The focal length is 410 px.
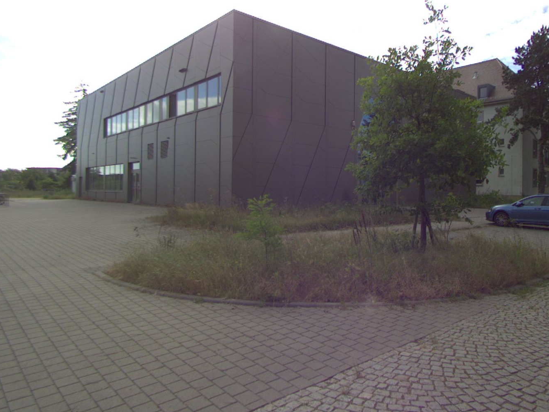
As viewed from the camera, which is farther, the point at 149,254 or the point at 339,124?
the point at 339,124

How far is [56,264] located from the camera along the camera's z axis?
7956mm

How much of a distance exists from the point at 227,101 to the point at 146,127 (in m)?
10.6

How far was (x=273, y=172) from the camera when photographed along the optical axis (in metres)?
22.3

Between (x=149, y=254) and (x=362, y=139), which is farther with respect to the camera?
(x=362, y=139)

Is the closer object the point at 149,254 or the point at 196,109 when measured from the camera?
the point at 149,254

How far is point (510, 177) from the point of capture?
4628cm

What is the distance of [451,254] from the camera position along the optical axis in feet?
23.4

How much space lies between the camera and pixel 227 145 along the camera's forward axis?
2112 cm

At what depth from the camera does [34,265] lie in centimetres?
788

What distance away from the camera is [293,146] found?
75.9 feet

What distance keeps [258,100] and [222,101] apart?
183cm

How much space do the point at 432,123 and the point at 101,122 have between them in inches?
1350

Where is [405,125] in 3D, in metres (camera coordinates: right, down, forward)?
(3.11, -1.84, 9.46)

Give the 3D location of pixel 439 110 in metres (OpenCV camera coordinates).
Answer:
(3.79, -2.10, 9.11)

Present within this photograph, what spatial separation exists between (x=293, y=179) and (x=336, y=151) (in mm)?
4046

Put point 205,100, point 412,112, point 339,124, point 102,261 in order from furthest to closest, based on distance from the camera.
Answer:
point 339,124 > point 205,100 > point 412,112 > point 102,261

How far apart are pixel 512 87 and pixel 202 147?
41.9 metres

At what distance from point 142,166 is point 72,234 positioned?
1794cm

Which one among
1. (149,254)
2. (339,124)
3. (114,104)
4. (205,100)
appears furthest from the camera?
(114,104)

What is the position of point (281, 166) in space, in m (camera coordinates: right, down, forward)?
(0.39, -2.10, 22.66)

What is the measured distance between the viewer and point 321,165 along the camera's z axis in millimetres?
24593

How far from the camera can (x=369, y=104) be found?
30.5 ft
